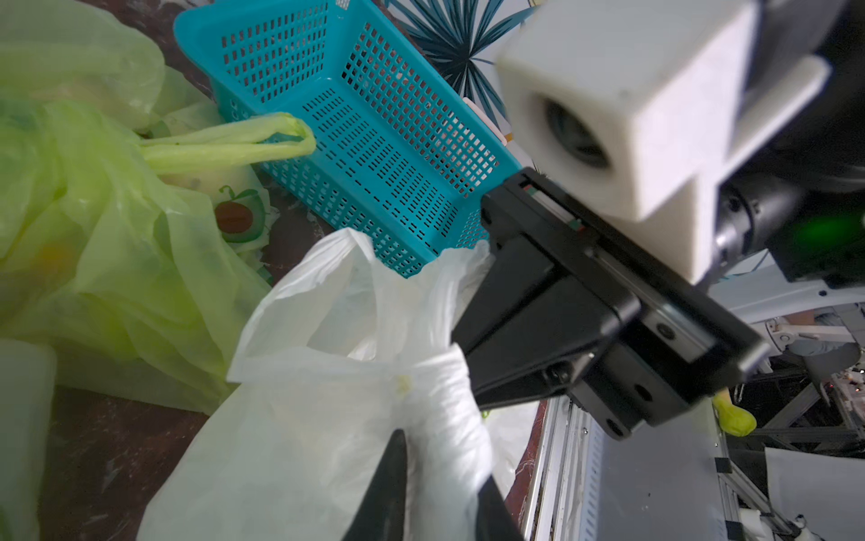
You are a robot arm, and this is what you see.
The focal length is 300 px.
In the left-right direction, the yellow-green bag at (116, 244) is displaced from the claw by 15.1 centimeters left.
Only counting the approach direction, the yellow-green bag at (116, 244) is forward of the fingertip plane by 7.3 centimeters.
